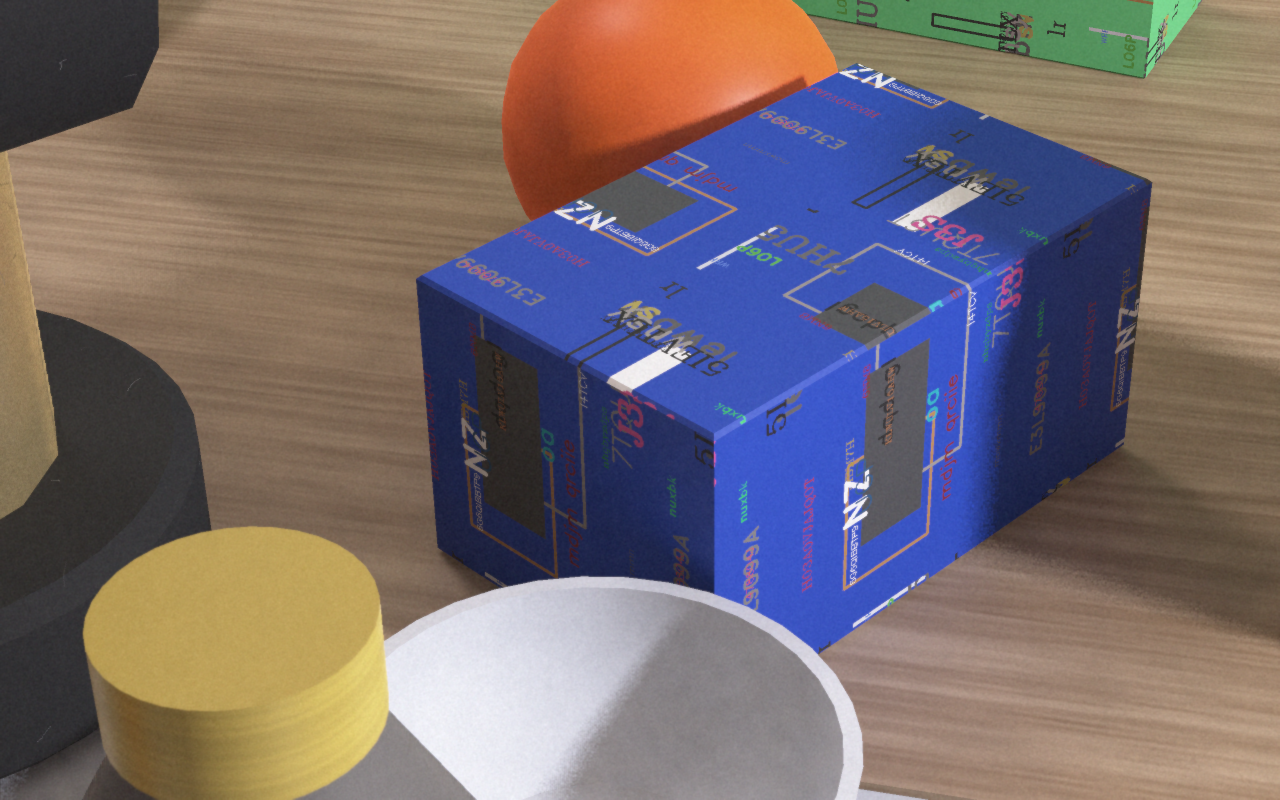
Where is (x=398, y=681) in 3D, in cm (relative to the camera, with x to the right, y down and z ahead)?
(-4.0, 4.6, 40.9)

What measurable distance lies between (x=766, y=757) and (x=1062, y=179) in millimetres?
134

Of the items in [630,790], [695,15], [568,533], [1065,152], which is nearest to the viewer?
[630,790]

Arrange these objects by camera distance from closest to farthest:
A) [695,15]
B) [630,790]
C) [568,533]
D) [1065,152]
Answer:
[630,790] < [568,533] < [1065,152] < [695,15]

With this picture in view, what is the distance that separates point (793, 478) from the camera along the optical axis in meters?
0.42

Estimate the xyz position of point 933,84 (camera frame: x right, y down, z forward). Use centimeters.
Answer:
(7.7, -8.3, 64.7)

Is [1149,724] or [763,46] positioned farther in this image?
[763,46]

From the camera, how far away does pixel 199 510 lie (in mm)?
456

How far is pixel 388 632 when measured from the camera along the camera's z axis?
1.516ft

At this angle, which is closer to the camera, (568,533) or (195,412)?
(568,533)

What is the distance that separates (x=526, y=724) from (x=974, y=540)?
0.10m

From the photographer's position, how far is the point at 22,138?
0.41 metres

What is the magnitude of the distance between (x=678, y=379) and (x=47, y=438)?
0.12 meters

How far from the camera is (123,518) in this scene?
43.5 centimetres

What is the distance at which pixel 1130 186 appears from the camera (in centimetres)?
47.1

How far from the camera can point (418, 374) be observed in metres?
0.54

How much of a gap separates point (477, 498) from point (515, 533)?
11 mm

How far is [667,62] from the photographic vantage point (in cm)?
51.7

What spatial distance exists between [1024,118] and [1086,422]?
6.22 inches

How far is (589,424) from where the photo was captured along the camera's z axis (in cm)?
42.8

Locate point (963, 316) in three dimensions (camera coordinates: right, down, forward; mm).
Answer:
(58, -15, 444)

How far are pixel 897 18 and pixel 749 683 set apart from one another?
11.90 inches
